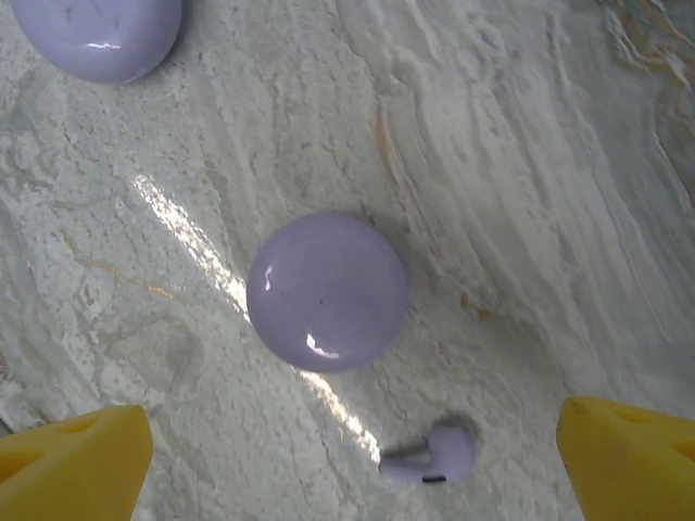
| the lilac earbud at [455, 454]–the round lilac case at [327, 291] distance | 68 mm |
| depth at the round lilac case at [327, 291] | 127 mm |
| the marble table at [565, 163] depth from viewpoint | 129 mm |
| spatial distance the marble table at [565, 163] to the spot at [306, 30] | 90 mm |
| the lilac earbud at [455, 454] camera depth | 136 mm |
